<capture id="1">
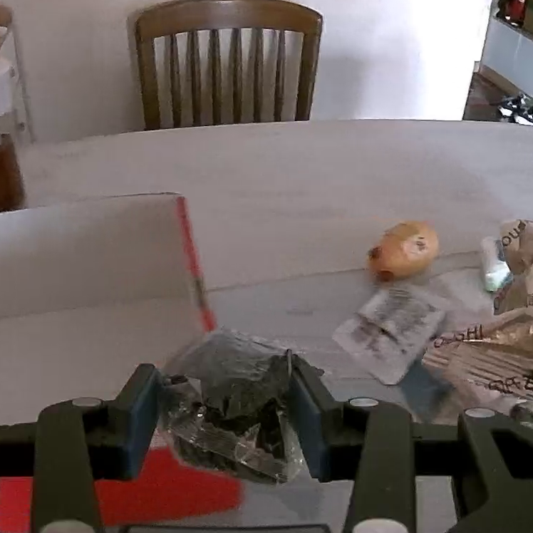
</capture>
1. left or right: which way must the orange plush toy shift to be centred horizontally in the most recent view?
Left.
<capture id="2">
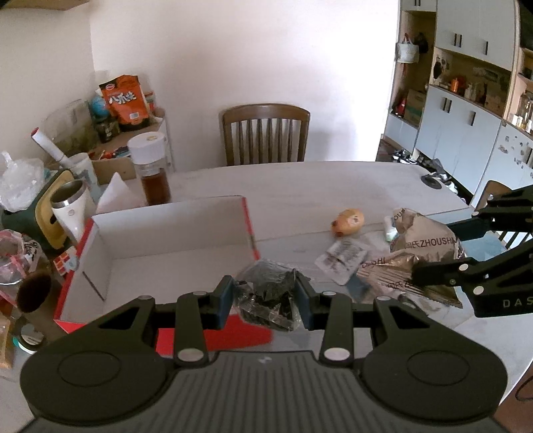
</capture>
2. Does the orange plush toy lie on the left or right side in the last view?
Right.
